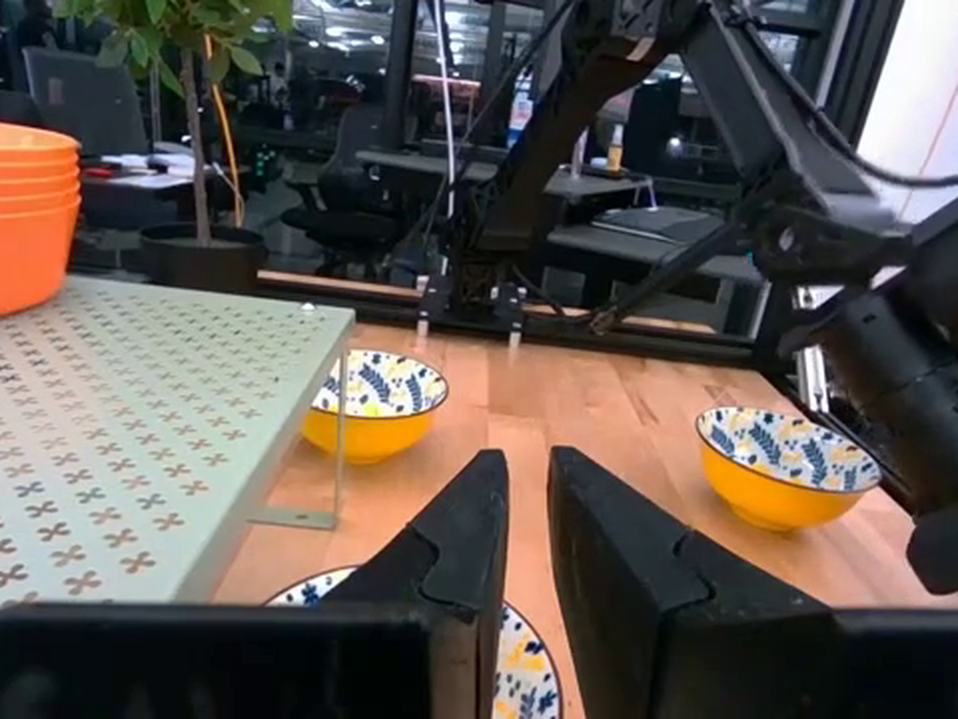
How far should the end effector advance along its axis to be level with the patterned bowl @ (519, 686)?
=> The patterned bowl @ (519, 686) is 9 cm ahead.
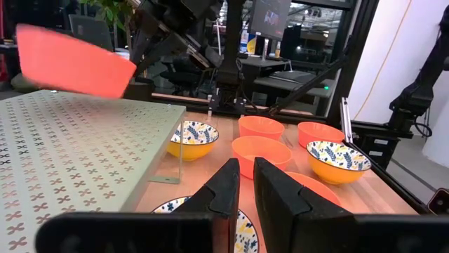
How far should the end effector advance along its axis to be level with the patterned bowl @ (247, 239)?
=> The patterned bowl @ (247, 239) is 9 cm ahead.
